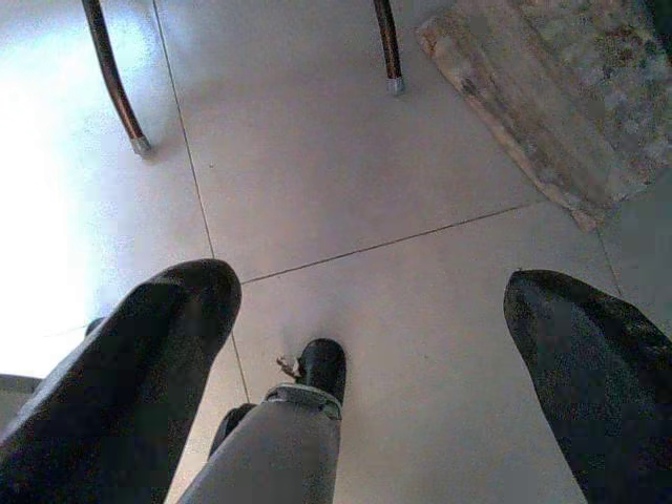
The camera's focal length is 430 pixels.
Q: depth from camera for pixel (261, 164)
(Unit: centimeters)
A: Roughly 65.3 cm
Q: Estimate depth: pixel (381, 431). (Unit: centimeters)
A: Roughly 62.4 cm
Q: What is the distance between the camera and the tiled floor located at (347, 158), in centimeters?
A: Roughly 65.6 cm
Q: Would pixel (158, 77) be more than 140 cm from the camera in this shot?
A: No
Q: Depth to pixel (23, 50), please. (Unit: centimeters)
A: Roughly 67.0 cm
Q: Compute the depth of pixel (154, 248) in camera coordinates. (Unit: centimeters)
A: Roughly 63.9 cm
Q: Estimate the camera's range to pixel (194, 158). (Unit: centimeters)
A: Roughly 65.2 cm
